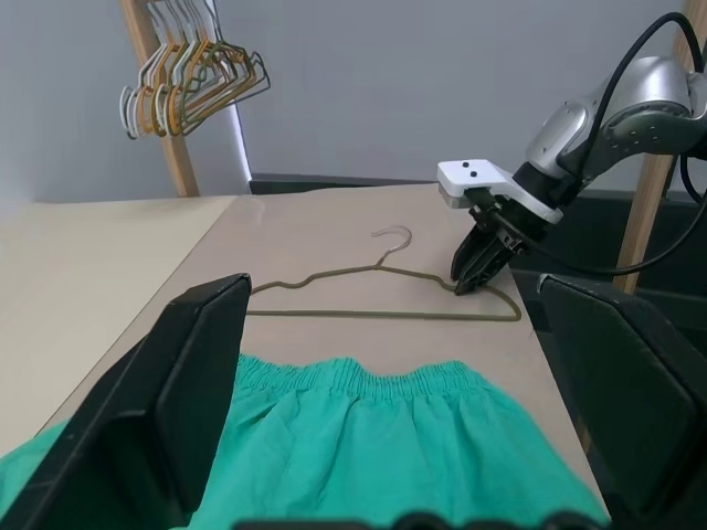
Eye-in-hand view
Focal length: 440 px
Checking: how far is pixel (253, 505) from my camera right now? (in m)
Pixel (253, 505) sits 0.225 m from the camera.
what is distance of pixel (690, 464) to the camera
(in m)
Looking through the camera, pixel (690, 464) is about 0.060 m away.
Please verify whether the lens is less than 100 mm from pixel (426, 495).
no
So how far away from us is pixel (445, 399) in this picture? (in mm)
Pixel (445, 399) has a depth from the camera of 273 mm.
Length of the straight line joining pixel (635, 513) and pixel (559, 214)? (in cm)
As the crow flies, pixel (635, 513) to pixel (559, 214) is 33.6 cm.
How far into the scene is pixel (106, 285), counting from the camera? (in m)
Pixel (106, 285) appears at a camera distance of 0.487 m.
